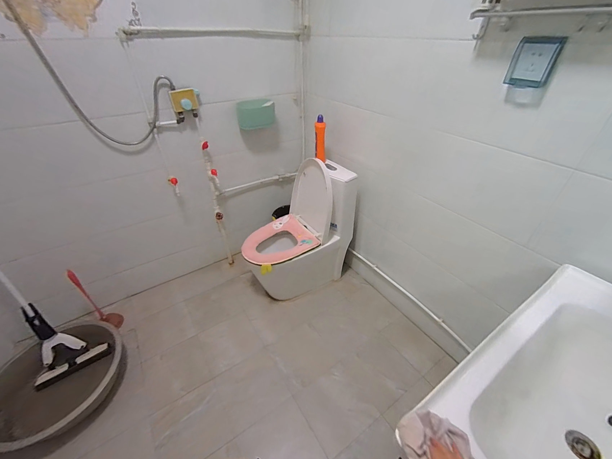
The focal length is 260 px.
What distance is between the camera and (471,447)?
475 millimetres

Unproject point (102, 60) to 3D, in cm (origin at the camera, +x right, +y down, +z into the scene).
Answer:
(-83.3, -69.2, 107.5)

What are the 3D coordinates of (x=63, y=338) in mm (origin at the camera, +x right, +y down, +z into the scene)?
(-1134, 509, 1226)

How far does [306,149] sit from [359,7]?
77.5 cm

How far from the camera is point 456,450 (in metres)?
0.45

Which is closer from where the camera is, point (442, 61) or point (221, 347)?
point (442, 61)

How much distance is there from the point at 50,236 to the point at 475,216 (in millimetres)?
1897

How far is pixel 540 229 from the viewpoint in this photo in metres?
0.88

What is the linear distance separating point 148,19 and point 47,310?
1430 mm

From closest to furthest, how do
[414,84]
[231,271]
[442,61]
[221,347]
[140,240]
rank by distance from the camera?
1. [442,61]
2. [414,84]
3. [221,347]
4. [140,240]
5. [231,271]

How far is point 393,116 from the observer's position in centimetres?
132.8

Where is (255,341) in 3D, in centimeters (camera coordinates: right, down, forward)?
(-27.3, 60.5, 141.5)

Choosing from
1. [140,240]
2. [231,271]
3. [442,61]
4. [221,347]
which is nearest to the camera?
[442,61]

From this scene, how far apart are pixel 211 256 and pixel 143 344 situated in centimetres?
63.8

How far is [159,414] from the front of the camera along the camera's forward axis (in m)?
1.16

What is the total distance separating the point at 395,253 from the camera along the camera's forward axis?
1.53 m

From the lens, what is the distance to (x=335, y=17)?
1.31 m

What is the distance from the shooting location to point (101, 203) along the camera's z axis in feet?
4.30

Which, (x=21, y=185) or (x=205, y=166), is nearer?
(x=21, y=185)

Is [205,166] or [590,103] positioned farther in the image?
[205,166]

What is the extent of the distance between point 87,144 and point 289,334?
134.8 cm

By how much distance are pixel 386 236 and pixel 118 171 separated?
4.782ft

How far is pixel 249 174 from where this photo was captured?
1708 millimetres
